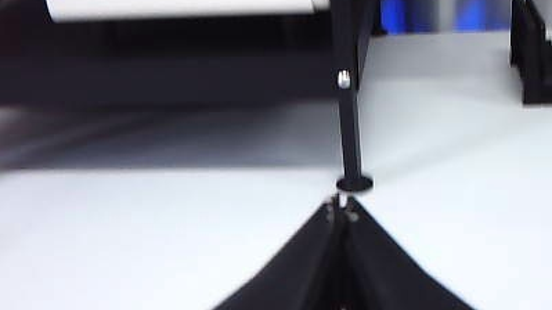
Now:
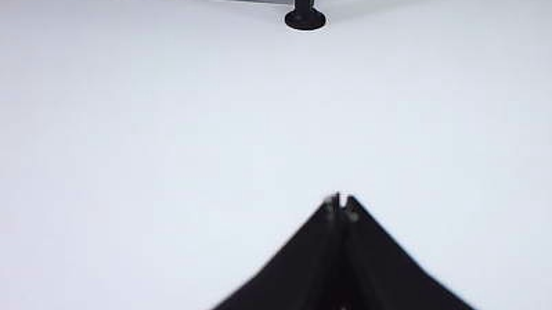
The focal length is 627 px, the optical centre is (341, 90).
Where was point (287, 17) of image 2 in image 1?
[338, 184]
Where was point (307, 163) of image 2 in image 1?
out of view
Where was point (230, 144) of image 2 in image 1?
out of view
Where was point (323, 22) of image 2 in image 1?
[370, 185]
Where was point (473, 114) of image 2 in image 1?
[517, 275]
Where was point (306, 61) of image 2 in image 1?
hidden
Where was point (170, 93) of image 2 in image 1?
[239, 273]
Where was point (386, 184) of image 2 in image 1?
out of view
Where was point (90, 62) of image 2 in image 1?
[168, 247]
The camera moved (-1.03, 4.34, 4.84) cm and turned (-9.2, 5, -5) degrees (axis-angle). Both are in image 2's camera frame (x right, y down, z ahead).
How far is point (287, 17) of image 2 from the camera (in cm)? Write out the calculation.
Match in image 1: (338, 184)
Lens distortion: small
Without the rotation = (338, 184) rotated by (9.2, -5, 5) degrees = (280, 80)
Parallax in y = 80 - 17 = 63 px
Pixels from centre = 80 - 90 = -10 px
Depth = (focal length × move down - pixels from centre × move ahead) / parallax = (627 × 4.34 - (-10) × 4.84) / 63 = (2721.18 - (-48.4)) / 63 = 2769.58 / 63 = 44.0 cm
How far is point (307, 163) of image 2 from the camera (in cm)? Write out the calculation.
Match in image 1: out of view, so can't triangulate
Depth ≈ 31.6 cm
